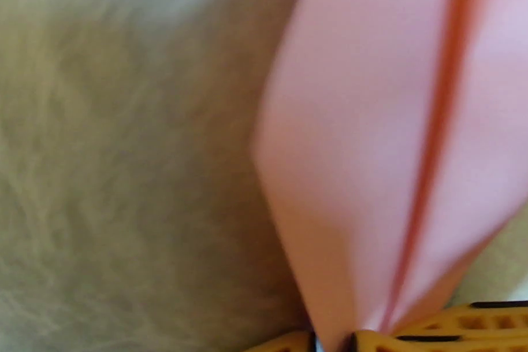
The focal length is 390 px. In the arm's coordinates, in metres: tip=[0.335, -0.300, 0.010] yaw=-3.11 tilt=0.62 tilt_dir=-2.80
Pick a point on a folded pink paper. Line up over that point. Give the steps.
Folded pink paper: pixel (369, 96)
Spot straight below the gripper: (301, 325)
Offset right in the image ≈ 0.012 m
Offset up in the image ≈ 0.058 m
Image right, in the arm's axes = (cos(yaw), sin(yaw)) = (cos(-3.11), sin(-3.11)) = (-1.000, -0.032)
Image up, in the arm's axes = (-sin(yaw), cos(yaw)) = (0.032, -1.000)
Move = offset right · image right + offset up · image up = 0.012 · (-1.000, -0.032) + 0.058 · (0.032, -1.000) = (-0.010, -0.058) m
New position = tip + move = (0.335, -0.300) + (-0.010, -0.058) = (0.325, -0.358) m
Distance to move = √((-0.010)² + (-0.058)²) = 0.059 m
Lined up before the move (within 0.02 m)? 0.059 ≥ 0.02, so no
